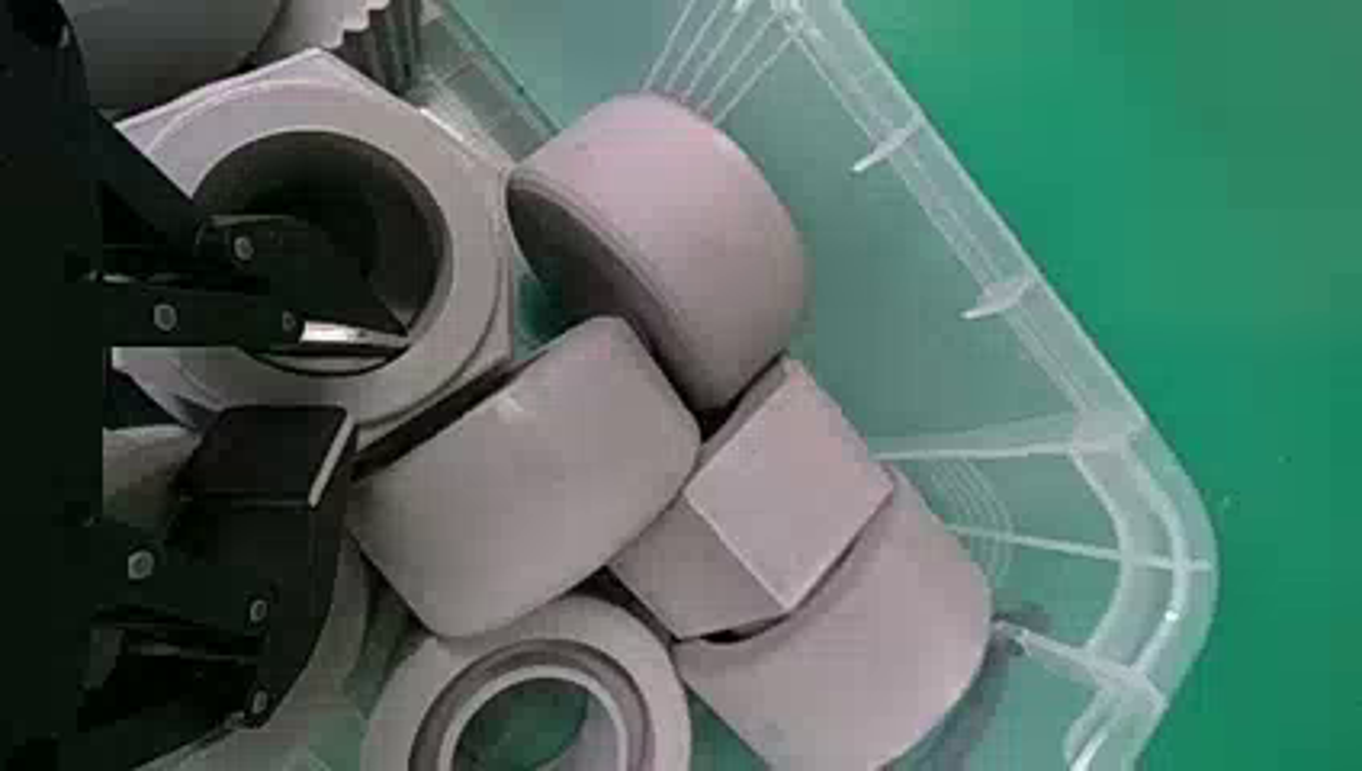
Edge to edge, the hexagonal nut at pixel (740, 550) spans 4.8 cm.
